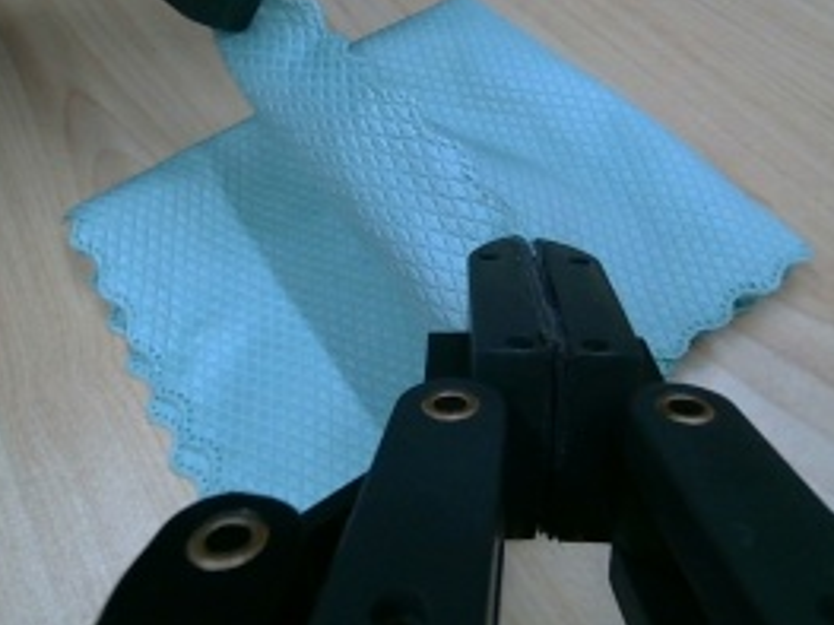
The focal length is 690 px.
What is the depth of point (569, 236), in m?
0.167
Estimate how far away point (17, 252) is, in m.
0.174
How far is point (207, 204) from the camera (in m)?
0.175
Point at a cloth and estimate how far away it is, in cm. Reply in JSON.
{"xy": [432, 141], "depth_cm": 14.0}
